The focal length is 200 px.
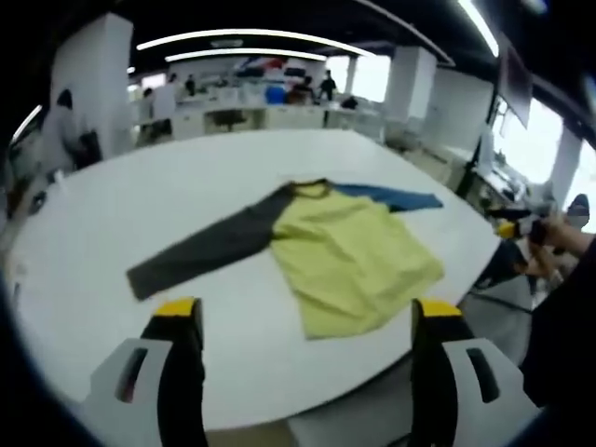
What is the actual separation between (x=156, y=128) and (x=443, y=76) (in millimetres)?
6752

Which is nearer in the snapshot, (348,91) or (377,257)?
(377,257)

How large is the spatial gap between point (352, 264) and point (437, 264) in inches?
8.70

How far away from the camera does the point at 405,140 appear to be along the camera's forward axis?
3.122 metres

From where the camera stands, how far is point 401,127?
10.357ft

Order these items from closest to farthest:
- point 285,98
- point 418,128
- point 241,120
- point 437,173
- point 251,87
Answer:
point 251,87, point 285,98, point 241,120, point 437,173, point 418,128

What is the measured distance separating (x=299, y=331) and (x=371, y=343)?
11.2cm

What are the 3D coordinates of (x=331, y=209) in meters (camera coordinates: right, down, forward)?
(0.065, -0.019, 0.488)

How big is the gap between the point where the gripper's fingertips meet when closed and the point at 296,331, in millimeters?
177

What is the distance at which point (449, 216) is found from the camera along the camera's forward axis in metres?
0.564

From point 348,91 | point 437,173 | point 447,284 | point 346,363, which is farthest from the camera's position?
point 348,91

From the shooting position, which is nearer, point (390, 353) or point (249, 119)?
point (390, 353)

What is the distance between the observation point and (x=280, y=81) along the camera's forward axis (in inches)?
217.06

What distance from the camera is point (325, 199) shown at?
53.5 cm

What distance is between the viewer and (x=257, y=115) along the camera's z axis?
2.543 metres

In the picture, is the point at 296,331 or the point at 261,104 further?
the point at 261,104

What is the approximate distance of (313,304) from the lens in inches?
11.58

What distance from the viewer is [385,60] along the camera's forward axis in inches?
155.03

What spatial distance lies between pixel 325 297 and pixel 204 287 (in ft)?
0.674

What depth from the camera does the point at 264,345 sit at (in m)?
0.233

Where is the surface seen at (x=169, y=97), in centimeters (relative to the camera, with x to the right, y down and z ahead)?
(-156.0, -138.2, 155.9)

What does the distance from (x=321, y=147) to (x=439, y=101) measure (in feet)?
15.927

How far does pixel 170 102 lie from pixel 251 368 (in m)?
2.560

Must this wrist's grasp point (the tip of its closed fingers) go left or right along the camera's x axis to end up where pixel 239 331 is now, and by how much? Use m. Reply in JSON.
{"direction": "left", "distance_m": 0.094}

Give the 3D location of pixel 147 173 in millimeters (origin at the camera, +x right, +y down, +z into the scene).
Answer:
(-607, -168, 568)

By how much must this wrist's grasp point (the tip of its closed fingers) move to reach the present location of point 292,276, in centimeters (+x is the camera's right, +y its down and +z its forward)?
(-1.9, 5.1, 20.7)

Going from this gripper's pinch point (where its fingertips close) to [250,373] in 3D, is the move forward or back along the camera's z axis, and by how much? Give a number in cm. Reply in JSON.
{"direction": "forward", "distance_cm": 7.0}
